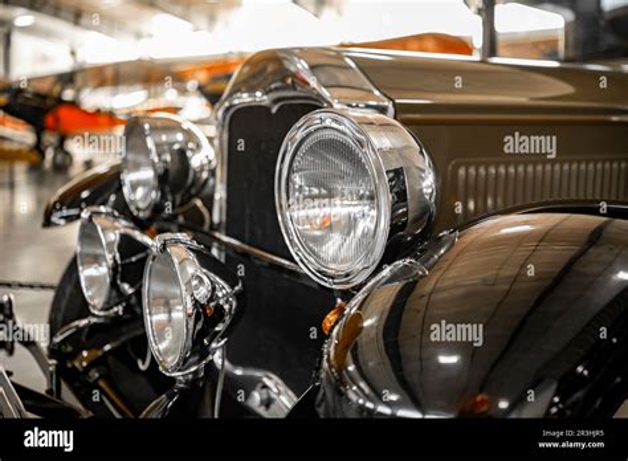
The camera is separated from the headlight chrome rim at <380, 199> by one hundred sixty-six centimetres.
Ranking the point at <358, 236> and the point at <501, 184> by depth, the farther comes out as the point at <501, 184>.
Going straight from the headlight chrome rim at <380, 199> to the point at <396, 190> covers three centimetres.
